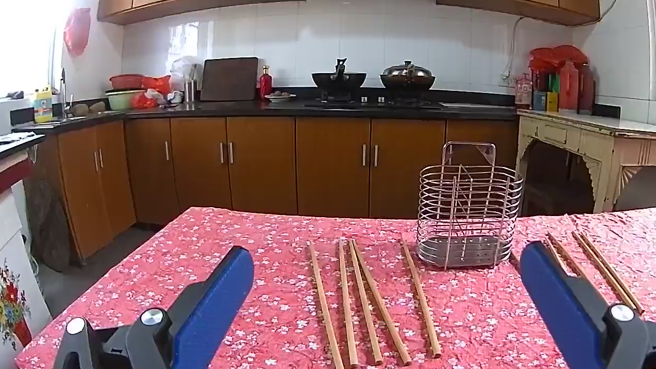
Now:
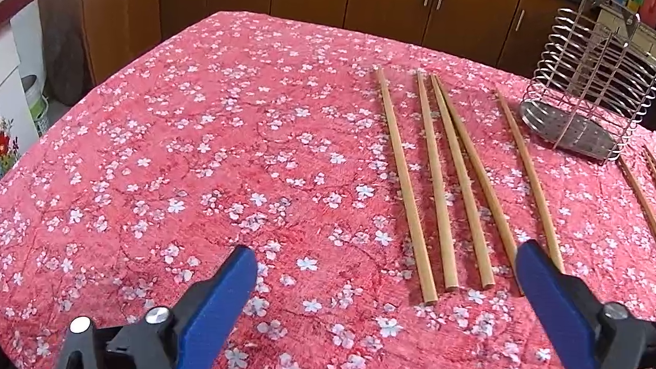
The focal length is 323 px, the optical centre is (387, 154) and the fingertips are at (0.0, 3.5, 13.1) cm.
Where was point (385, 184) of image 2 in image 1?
[314, 318]
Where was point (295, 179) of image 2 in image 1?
[260, 321]
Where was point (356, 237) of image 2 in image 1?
[298, 347]
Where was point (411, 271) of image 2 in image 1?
[330, 360]
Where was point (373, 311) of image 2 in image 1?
out of view
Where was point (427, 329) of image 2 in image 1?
out of view
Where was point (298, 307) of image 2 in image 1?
out of view
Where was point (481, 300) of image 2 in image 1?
out of view
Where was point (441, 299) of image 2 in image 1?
out of view
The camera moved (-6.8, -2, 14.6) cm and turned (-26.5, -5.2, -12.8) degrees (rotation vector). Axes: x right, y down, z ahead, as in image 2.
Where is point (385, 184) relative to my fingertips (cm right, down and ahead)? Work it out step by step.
Same point in image 1: (314, 318)
Lens distortion: too large to triangulate
Depth ≈ 22.1 cm
Right of the camera = (x - centre x) × depth / focal length = (385 - 387) × 22.1 / 323 = -0.1 cm
Down from the camera = (y - centre y) × depth / focal length = (184 - 154) × 22.1 / 323 = 2.1 cm
Offset = (right, down, depth) - fingertips = (-0.1, 2.1, 22.1) - (0.0, 3.5, 13.1) = (-0.1, -1.4, 9.0) cm
Between the fingers? no
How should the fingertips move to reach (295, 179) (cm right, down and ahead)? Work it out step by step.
Same point in image 1: (260, 321)
Lens distortion: too large to triangulate
Depth ≈ 20.7 cm
Right of the camera ≈ -6.1 cm
Down from the camera ≈ 1.6 cm
Offset = (right, down, depth) - fingertips = (-6.1, 1.6, 20.7) - (0.0, 3.5, 13.1) = (-6.1, -1.9, 7.6) cm
Between the fingers? no
